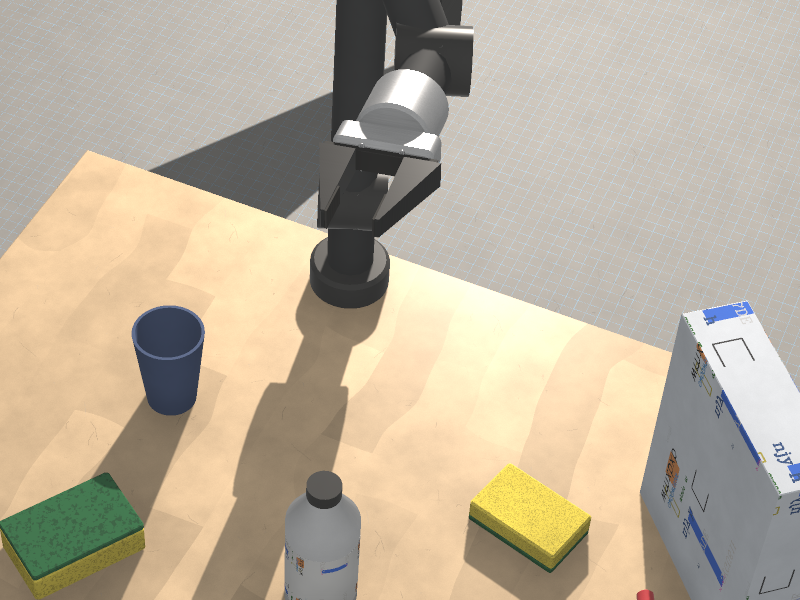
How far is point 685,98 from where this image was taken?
3336 mm

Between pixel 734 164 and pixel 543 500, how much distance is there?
1.559 meters

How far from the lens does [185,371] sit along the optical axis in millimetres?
1812

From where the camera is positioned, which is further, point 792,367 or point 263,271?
point 792,367

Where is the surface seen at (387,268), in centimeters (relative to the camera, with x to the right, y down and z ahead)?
(-1.3, -3.2, 196.3)

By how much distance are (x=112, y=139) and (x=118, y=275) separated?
49.25 inches

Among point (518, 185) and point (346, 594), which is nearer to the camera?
point (346, 594)

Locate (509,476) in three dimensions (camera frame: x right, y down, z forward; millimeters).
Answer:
(101, 163, 1802)

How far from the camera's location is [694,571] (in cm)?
172.9

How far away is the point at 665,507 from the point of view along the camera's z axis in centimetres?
177.0

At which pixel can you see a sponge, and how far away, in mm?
(72, 535), 1721 mm

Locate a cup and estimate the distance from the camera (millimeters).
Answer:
(169, 357), 1790 millimeters

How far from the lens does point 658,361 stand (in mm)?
1941

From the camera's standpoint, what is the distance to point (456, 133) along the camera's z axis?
3248mm

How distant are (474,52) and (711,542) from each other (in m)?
1.833

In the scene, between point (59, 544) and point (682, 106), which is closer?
point (59, 544)

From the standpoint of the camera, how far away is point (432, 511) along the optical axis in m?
1.803

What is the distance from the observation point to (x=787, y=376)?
160.2 centimetres

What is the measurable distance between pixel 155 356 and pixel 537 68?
1.705 meters
